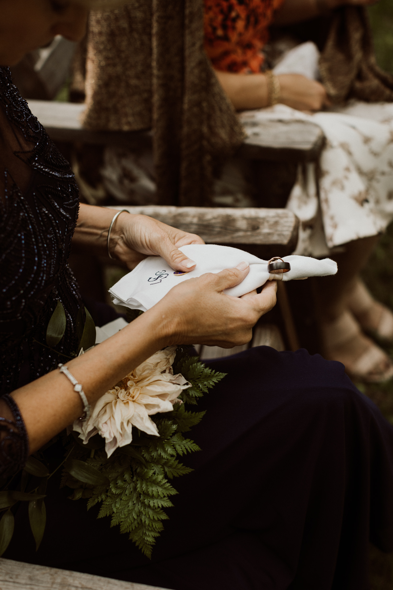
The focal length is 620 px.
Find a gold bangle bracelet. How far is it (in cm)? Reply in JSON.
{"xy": [273, 88], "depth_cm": 108.5}
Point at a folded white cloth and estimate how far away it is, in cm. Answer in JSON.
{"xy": [206, 261], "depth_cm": 71.2}
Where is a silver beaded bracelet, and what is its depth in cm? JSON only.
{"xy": [77, 390], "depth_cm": 61.3}
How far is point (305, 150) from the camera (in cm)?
91.0
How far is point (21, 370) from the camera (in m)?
0.693
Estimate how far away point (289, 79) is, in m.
1.110
